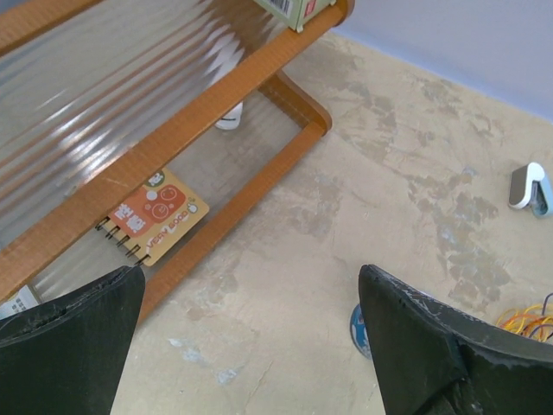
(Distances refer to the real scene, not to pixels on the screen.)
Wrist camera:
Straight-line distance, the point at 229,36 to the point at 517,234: 421 mm.
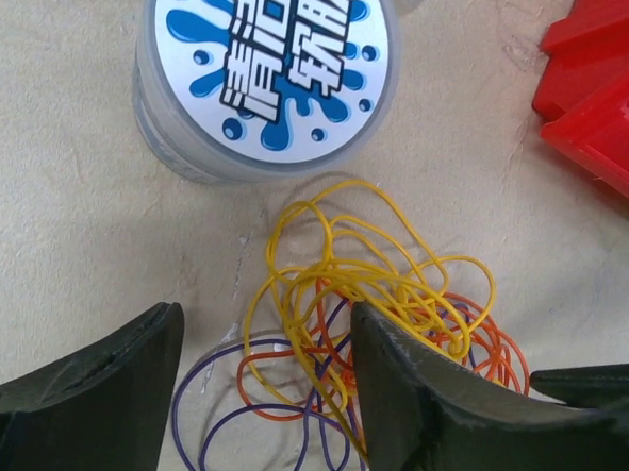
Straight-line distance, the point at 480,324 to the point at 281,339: 95 mm.
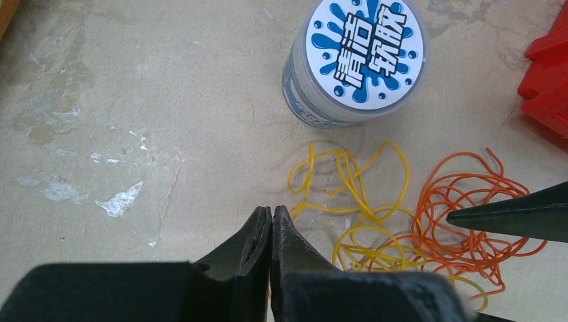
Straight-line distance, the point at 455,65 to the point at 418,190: 99 mm.
